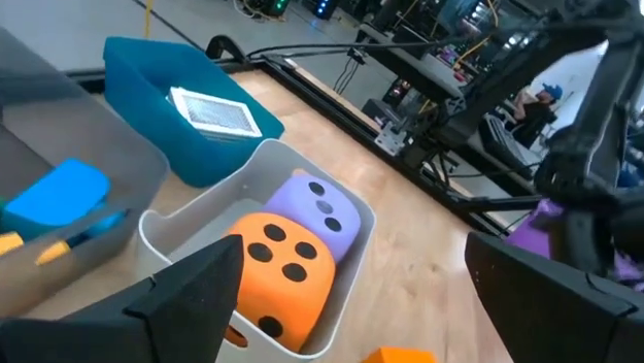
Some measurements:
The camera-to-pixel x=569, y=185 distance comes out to three hundred fifty-three millimetres.
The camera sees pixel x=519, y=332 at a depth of eighty-one millimetres.
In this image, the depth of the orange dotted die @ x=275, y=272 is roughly two hundred eight millimetres.
